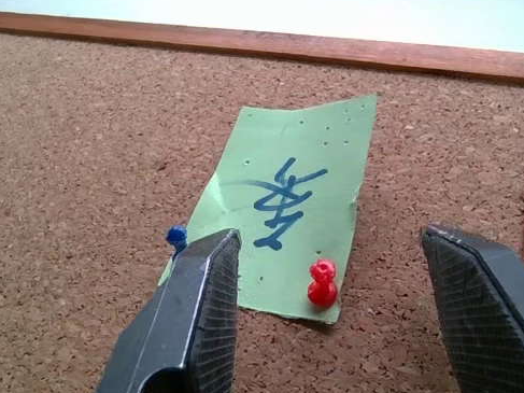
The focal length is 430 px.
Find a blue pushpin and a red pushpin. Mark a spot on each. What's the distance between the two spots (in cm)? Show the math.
Blue pushpin: pixel (176, 235), depth: about 11.3 cm
Red pushpin: pixel (323, 282), depth: about 10.5 cm
Gap across the image: about 4.0 cm
Depth gap = 11.3 - 10.5 = 0.8 cm
Straight-line distance = sqrt(gap across the image^2 + depth gap^2) = sqrt(4.0^2 + 0.8^2) = 4.1 cm
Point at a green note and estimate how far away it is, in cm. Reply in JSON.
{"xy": [291, 208], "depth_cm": 12.8}
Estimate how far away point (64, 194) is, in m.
0.147
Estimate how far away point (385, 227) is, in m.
0.121
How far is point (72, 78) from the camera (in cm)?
19.8
